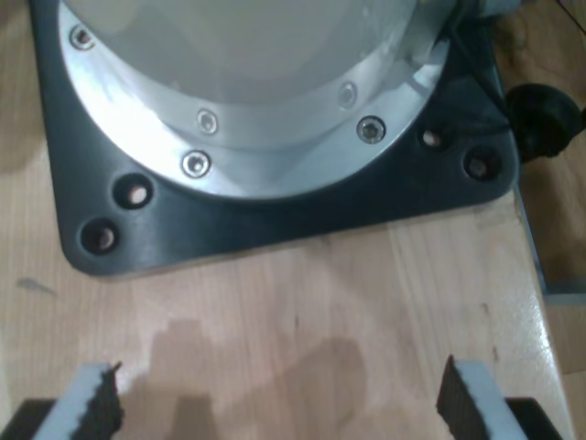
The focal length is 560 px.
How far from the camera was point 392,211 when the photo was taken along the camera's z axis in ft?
0.572

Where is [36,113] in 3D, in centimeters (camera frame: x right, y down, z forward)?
(-8.5, -3.6, 18.6)

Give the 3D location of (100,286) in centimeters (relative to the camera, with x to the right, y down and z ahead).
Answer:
(-6.1, 2.0, 17.8)

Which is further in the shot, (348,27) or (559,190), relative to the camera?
(559,190)

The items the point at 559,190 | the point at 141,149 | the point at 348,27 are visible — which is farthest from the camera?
the point at 559,190

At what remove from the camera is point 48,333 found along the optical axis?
176mm

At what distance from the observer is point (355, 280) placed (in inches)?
6.95

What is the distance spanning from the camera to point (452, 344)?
0.569ft

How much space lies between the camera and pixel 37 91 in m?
0.187

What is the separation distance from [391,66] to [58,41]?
10.7 centimetres

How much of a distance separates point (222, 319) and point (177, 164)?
5.0 centimetres

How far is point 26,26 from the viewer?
19.0 cm

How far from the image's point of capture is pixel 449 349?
17.3 cm

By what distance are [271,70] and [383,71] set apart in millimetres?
49

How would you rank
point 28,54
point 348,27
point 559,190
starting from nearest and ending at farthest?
point 348,27
point 28,54
point 559,190

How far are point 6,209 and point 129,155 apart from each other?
0.157ft

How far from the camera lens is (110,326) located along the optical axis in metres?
0.176

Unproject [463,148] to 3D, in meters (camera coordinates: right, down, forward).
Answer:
(0.053, -0.024, 0.177)

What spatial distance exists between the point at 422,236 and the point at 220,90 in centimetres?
8.5

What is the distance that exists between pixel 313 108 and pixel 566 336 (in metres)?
0.853

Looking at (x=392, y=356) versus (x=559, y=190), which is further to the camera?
(x=559, y=190)

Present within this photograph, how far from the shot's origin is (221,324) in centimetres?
17.5

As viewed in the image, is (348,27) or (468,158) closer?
(348,27)
